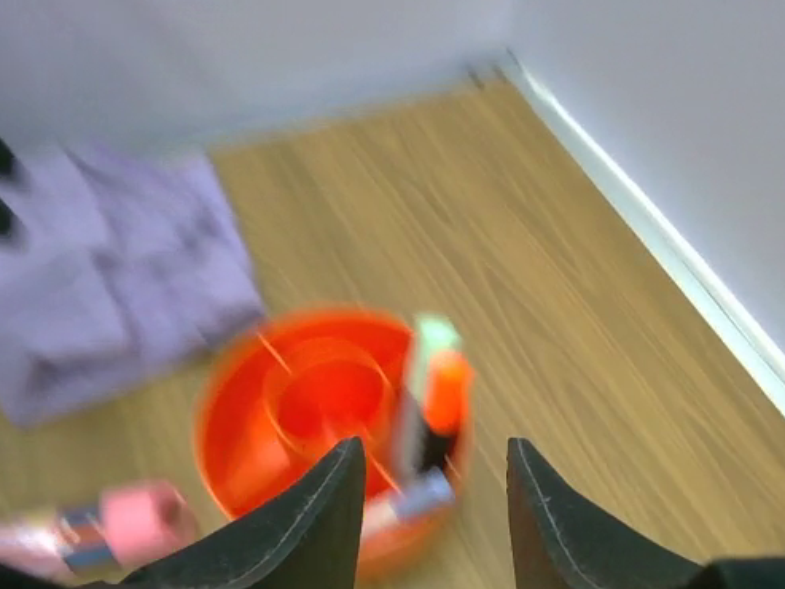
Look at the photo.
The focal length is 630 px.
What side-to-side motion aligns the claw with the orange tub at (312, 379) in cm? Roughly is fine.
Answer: 7 cm left
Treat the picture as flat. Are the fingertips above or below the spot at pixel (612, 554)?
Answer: above
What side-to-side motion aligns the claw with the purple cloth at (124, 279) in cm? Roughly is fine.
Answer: 24 cm left
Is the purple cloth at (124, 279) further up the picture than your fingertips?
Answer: yes
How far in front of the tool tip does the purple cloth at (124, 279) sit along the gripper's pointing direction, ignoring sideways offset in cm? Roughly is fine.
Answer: 26 cm
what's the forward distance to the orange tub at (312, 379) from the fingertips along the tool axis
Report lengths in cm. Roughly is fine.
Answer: 14 cm
